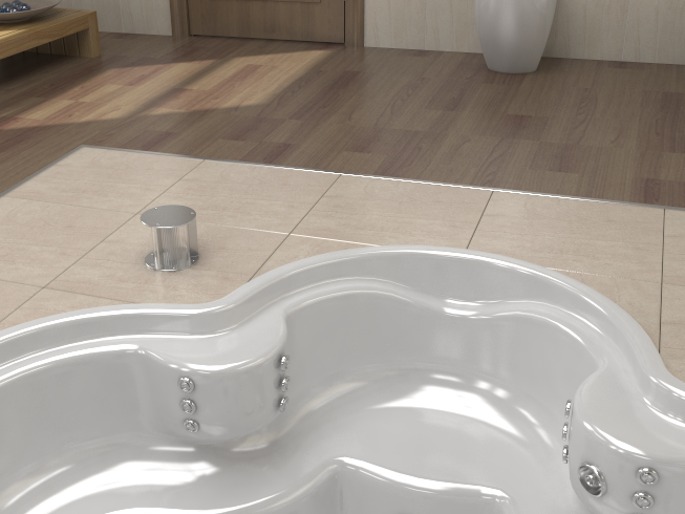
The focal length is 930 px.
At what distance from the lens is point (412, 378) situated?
8.59 ft

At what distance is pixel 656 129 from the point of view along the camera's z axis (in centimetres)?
348

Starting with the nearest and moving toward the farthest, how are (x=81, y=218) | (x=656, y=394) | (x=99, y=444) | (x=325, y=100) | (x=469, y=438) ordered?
(x=656, y=394) < (x=99, y=444) < (x=469, y=438) < (x=81, y=218) < (x=325, y=100)

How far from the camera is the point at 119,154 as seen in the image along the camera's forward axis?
3286mm

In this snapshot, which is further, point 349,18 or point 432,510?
point 349,18

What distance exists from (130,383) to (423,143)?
155cm

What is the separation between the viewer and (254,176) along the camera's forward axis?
3082 millimetres

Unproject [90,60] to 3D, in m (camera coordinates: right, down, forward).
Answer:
(-1.24, -0.97, 4.51)

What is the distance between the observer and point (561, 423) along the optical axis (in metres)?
2.39

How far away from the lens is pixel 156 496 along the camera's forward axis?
2246 mm

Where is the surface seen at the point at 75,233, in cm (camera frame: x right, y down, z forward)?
(-79, -7, 268)

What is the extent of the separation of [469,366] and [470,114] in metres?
1.38

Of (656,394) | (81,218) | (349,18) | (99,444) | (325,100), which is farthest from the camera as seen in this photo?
(349,18)

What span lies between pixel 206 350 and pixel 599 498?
0.93 metres

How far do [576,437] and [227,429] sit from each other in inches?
31.3

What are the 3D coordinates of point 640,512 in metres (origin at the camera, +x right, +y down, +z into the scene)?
(0.60, 0.52, 1.93)

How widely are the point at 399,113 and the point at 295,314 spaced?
1.50 metres

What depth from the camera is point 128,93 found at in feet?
13.0

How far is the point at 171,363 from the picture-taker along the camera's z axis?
7.09 feet

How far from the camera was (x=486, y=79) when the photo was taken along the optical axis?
4109mm

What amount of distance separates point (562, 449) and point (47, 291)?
4.48ft

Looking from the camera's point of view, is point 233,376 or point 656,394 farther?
point 233,376
